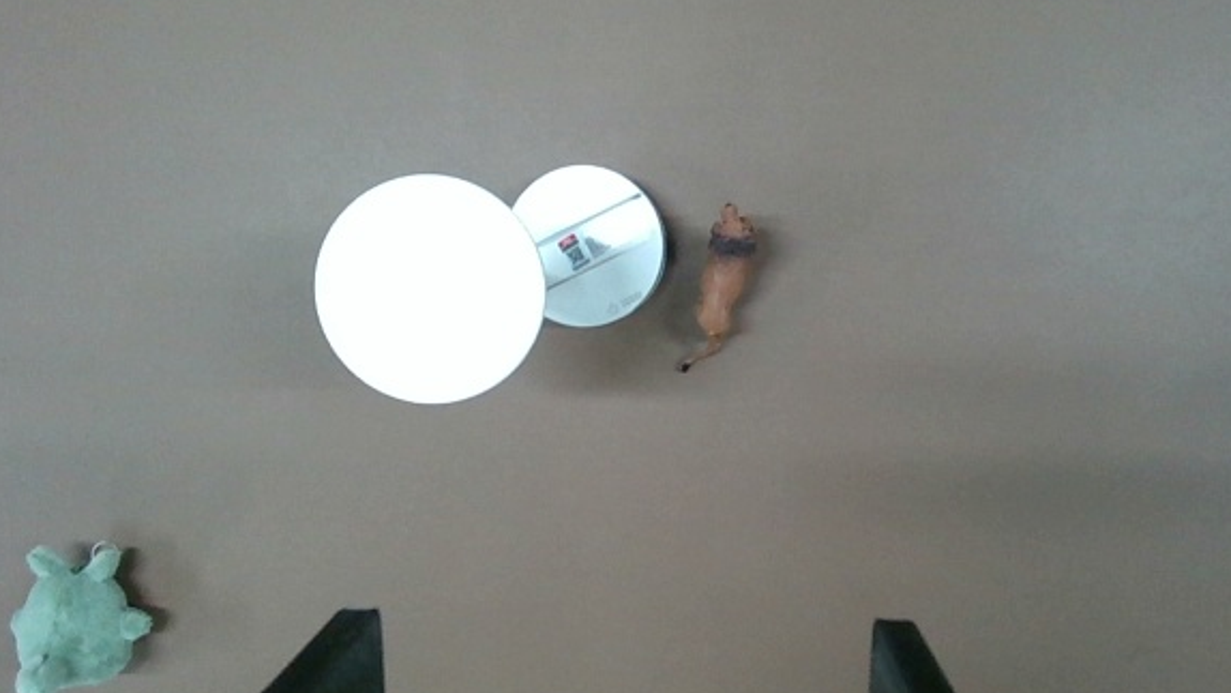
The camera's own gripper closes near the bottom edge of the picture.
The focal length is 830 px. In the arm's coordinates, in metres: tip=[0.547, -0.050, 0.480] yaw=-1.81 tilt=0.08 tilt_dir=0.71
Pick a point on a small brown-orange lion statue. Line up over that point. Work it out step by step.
Small brown-orange lion statue: at (732, 234)
Where the gripper would land: (706, 404)
Offset right in the picture ≈ 0.023 m
Offset up in the picture ≈ 0.123 m
Picture right, in the arm's axes = (cos(yaw), sin(yaw)) = (cos(-1.81), sin(-1.81)) = (-0.237, -0.972)
Picture up, in the arm's axes = (-sin(yaw), cos(yaw)) = (0.972, -0.237)
Move = offset right * picture right + offset up * picture up = 0.023 * (-0.237, -0.972) + 0.123 * (0.972, -0.237) = (0.114, -0.052) m
New position = tip + move = (0.547, -0.050) + (0.114, -0.052) = (0.661, -0.102) m
Distance to move = sqrt(0.114^2 + (-0.052)^2) = 0.125 m
Lined up before moving (within 0.02 m)? 0.125 >= 0.02, so no
